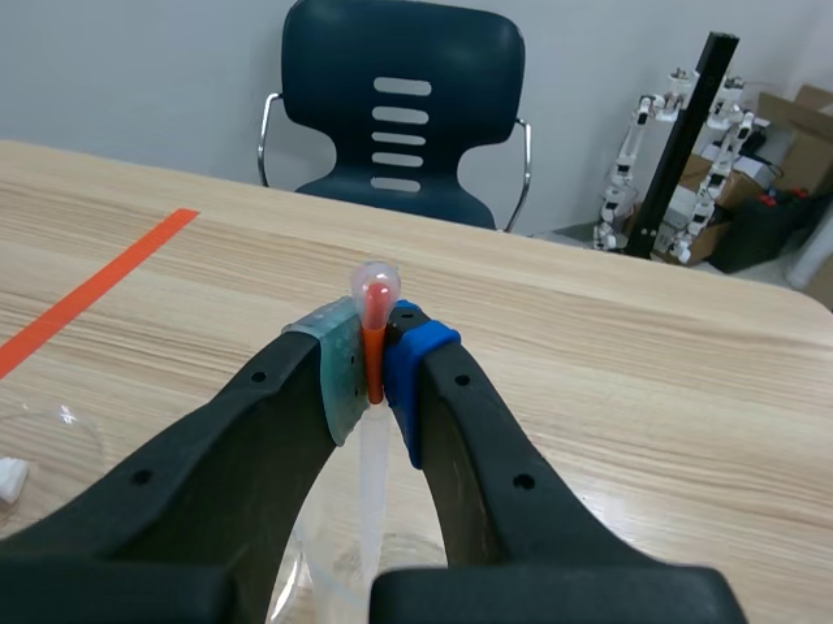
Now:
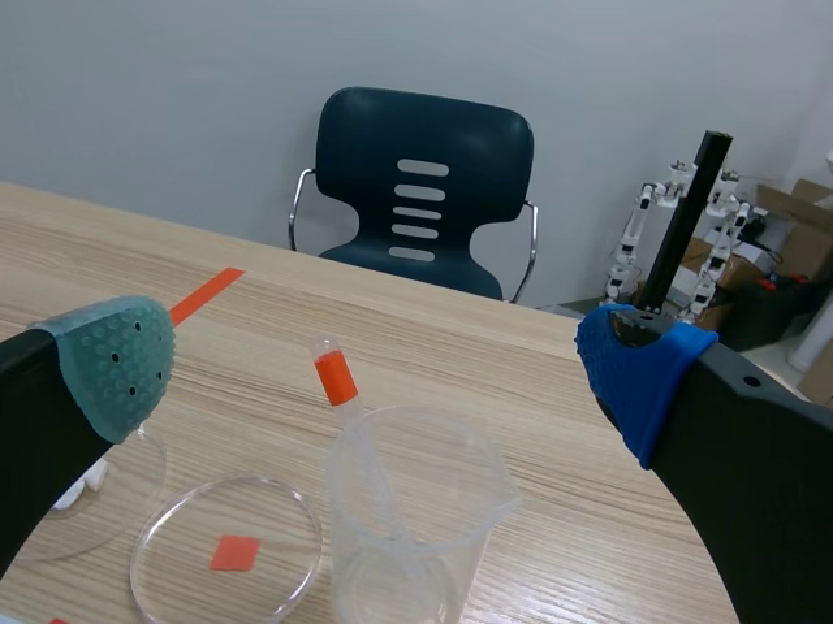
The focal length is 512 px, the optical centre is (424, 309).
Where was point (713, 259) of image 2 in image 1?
[713, 176]
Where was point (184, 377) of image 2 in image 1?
[127, 346]
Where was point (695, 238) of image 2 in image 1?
[694, 154]
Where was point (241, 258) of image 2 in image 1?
[195, 196]
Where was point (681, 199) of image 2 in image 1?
[681, 111]
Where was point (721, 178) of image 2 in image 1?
[725, 86]
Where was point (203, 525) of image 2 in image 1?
hidden
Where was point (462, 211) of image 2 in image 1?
[448, 133]
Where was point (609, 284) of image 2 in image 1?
[604, 207]
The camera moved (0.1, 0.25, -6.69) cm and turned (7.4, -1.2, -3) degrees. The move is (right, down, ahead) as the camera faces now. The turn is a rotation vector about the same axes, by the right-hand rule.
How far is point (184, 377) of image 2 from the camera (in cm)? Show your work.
In image 1: (127, 346)
Lens distortion: small
Without the rotation = (127, 346) rotated by (-7.4, 1.2, 3) degrees = (133, 397)
Parallax in x = 133 - 184 = -51 px
Pixels from centre = 133 - 424 = -291 px
Depth = (focal length · move right - pixels from centre · move ahead) / parallax = (512 · 0.1 - (-291) · (-6.69)) / (-51) = (51.2 - 1946.79) / (-51) = -1895.59 / (-51) = 37.2 cm
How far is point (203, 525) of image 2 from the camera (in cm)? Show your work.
In image 1: hidden, so can't triangulate
Depth by eye ≈ 27.5 cm
